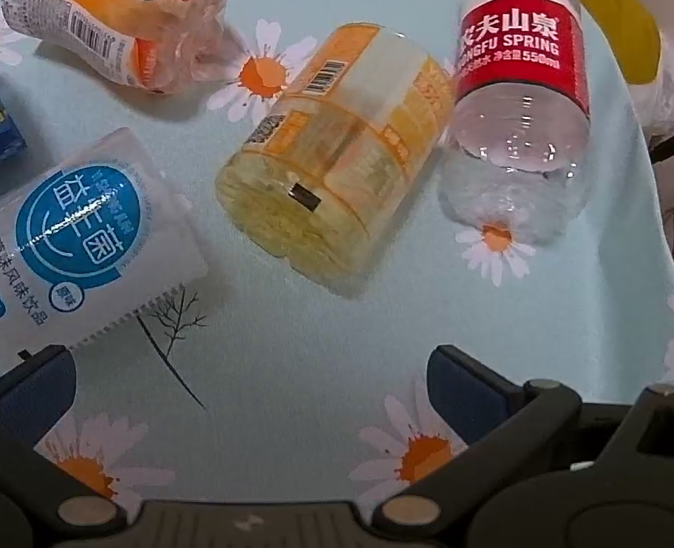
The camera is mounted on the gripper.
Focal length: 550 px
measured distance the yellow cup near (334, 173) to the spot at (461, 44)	10.7 cm
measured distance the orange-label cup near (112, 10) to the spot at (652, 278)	23.6 cm
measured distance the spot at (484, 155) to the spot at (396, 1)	10.8 cm
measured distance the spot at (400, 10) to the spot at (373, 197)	13.8 cm
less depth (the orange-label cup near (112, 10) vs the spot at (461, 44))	The orange-label cup near (112, 10)
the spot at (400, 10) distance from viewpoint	25.8 cm
